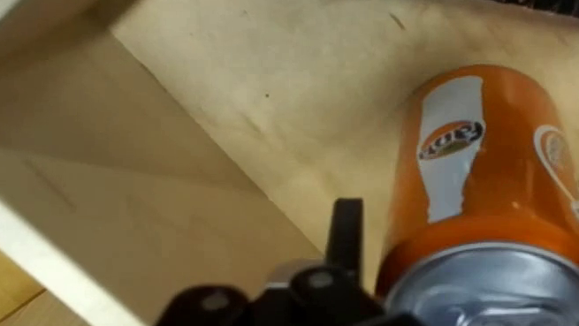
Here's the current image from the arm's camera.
The distance of the spot at (x=63, y=68) from the orange soda can at pixel (x=488, y=175) is about 5.4 inches.
Taking depth into account, the spot at (x=354, y=297) and the spot at (x=491, y=88) are 4.0 inches apart.
The range from the camera to the spot at (x=63, y=68) is 8.4 inches.
Of the spot at (x=137, y=133) and the orange soda can at pixel (x=488, y=175), nearest the camera position is the orange soda can at pixel (x=488, y=175).
